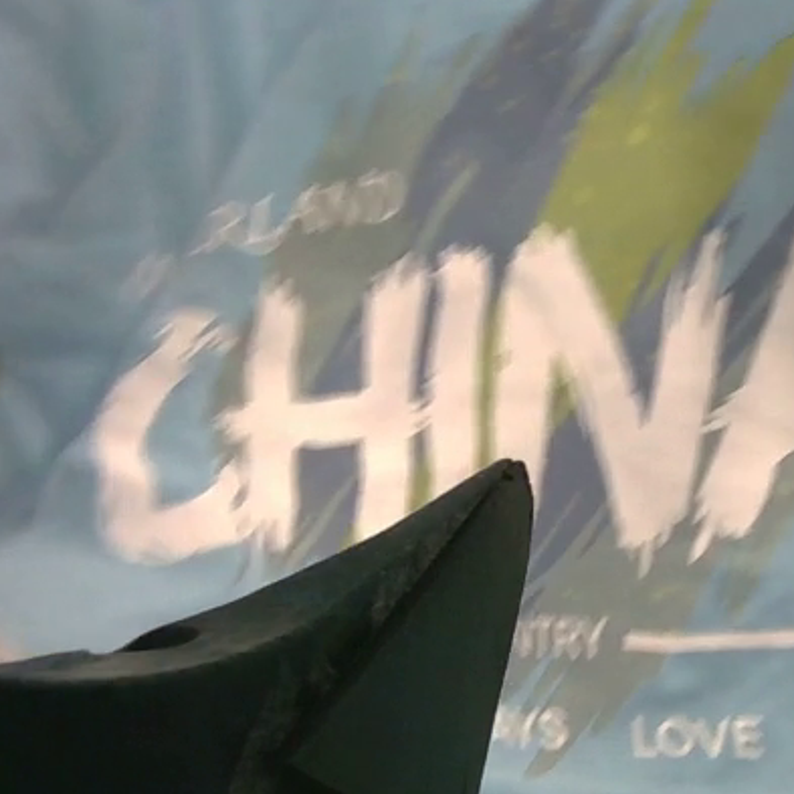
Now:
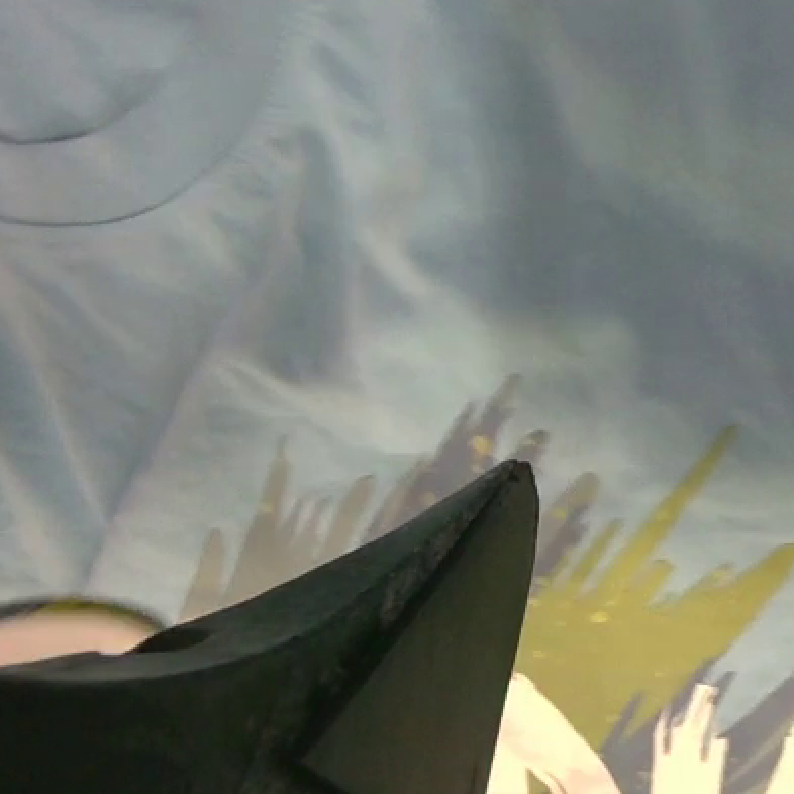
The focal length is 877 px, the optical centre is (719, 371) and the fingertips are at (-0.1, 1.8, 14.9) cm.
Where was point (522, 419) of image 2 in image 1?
out of view
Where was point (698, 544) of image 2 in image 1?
[724, 31]
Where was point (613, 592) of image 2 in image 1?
[651, 94]
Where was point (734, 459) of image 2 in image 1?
out of view
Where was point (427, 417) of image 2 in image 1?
out of view
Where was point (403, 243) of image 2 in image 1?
out of view
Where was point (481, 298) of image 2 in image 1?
out of view
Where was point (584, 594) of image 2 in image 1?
[627, 101]
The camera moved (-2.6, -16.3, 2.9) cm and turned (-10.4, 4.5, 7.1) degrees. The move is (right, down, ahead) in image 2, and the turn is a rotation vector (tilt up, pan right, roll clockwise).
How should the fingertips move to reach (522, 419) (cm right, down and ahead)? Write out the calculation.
Match in image 1: out of view, so can't triangulate
Depth by eye ≈ 18.5 cm
Right of the camera = (x - centre x) × depth / focal length = (522 - 719) × 18.5 / 877 = -4.2 cm
Down from the camera = (y - centre y) × depth / focal length = (419 - 371) × 18.5 / 877 = 1.0 cm
From the fingertips = (right, down, depth) - fingertips = (-4.2, 1.0, 18.5) - (-0.1, 1.8, 14.9) = (-4.1, -0.8, 3.6) cm
Between the fingers? no
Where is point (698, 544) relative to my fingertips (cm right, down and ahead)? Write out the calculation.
Match in image 1: (724, 31)
Lens distortion: small
Without the rotation = (724, 31) rotated by (10.4, -4.5, -7.1) degrees = (595, -163)
Parallax in y = -163 - 544 = -707 px
Pixels from centre = -163 - 371 = -534 px
Depth = (focal length × move down - pixels from centre × move ahead) / parallax = (877 × (-16.3) - (-534) × 2.9) / (-707) = (-14295.1 - (-1548.6)) / (-707) = -12746.5 / (-707) = 18.0 cm
Right of the camera = (x - centre x) × depth / focal length = (698 - 719) × 18.0 / 877 = -0.4 cm
Down from the camera = (y - centre y) × depth / focal length = (544 - 371) × 18.0 / 877 = 3.6 cm
From the fingertips = (right, down, depth) - fingertips = (-0.4, 3.6, 18.0) - (-0.1, 1.8, 14.9) = (-0.3, 1.8, 3.1) cm
Between the fingers? no
